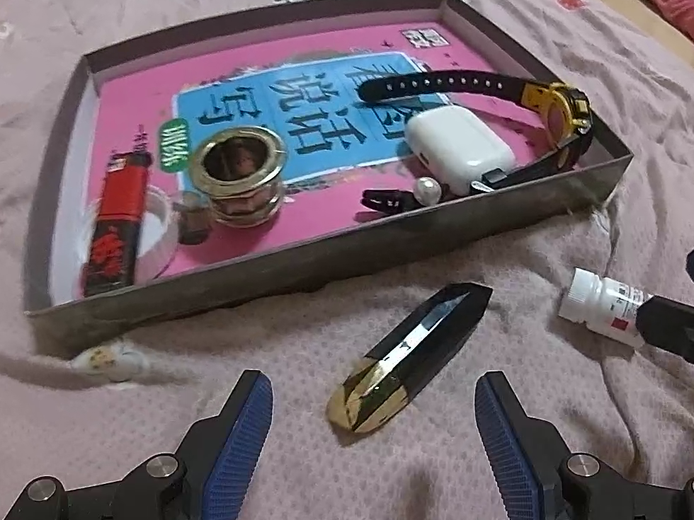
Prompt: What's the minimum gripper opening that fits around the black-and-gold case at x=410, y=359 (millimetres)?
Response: 25 millimetres

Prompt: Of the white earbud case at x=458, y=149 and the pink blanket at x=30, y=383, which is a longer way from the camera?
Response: the white earbud case

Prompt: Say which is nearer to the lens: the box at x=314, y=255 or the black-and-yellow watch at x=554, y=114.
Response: the box

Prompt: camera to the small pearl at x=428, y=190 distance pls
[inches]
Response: 7.5 inches

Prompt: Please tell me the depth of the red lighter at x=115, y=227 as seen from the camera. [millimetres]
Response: 155 millimetres

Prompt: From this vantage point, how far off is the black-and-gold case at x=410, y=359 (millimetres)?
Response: 164 millimetres

